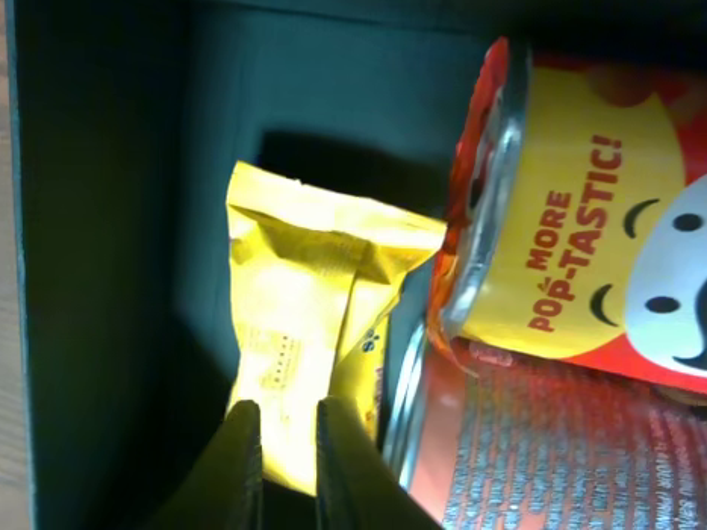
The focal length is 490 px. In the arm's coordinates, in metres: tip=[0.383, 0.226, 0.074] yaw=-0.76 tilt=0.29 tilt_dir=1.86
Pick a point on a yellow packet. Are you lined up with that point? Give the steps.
Yellow packet: at (309, 312)
Going straight down, the gripper lands at: (325, 332)
Error right in the image ~ -0.006 m
Error up in the image ~ 0.004 m
Image right, in the arm's axes = (cos(yaw), sin(yaw)) = (cos(-0.76), sin(-0.76)) = (0.725, -0.689)
Image up, in the arm's axes = (-sin(yaw), cos(yaw)) = (0.689, 0.725)
Move = error right * image right + error up * image up = -0.006 * (0.725, -0.689) + 0.004 * (0.689, 0.725) = (-0.002, 0.007) m
New position = tip + move = (0.383, 0.226) + (-0.002, 0.007) = (0.381, 0.233) m
Distance to move = sqrt((-0.002)**2 + 0.007**2) = 0.007 m
Lined up (within 0.02 m)? 0.007 < 0.02, so yes
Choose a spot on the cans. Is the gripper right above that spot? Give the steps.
Cans: at (621, 273)
Going straight down, the gripper lands at: (325, 332)
Error right in the image ~ 0.057 m
Error up in the image ~ 0.033 m
Image right, in the arm's axes = (cos(yaw), sin(yaw)) = (cos(-0.76), sin(-0.76)) = (0.725, -0.689)
Image up, in the arm's axes = (-sin(yaw), cos(yaw)) = (0.689, 0.725)
Move = error right * image right + error up * image up = 0.057 * (0.725, -0.689) + 0.033 * (0.689, 0.725) = (0.064, -0.015) m
New position = tip + move = (0.383, 0.226) + (0.064, -0.015) = (0.447, 0.211) m
Distance to move = sqrt(0.064**2 + (-0.015)**2) = 0.066 m
Lined up (within 0.02 m)? 0.066 >= 0.02, so no
